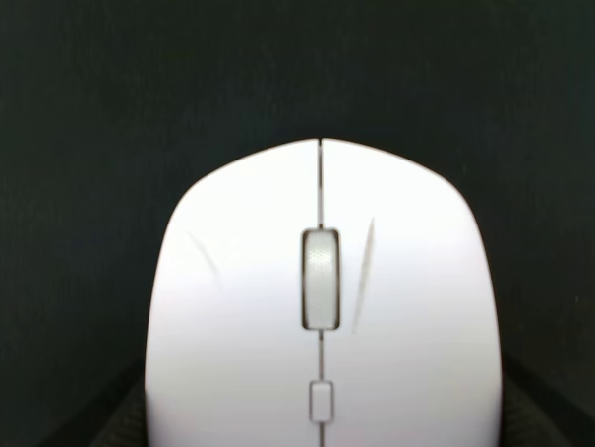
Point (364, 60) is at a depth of 10.9 cm.
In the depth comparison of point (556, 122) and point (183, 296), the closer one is point (183, 296).
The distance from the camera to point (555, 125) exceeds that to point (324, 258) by 2.3 cm.
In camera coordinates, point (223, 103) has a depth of 10.9 cm.
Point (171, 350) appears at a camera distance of 9.1 cm.
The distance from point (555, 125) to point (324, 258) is 5.6 cm.
